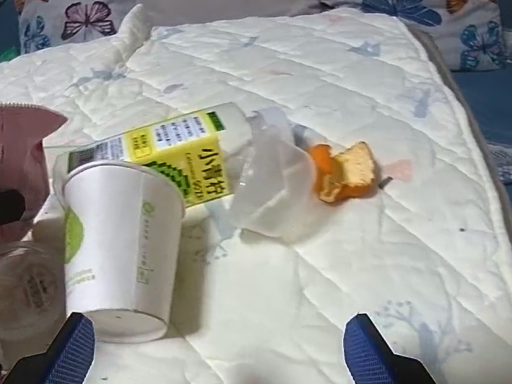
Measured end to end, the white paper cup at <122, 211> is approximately 9.8 cm.
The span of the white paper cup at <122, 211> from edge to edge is 5.9 cm.
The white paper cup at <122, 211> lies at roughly 19.5 cm from the camera.
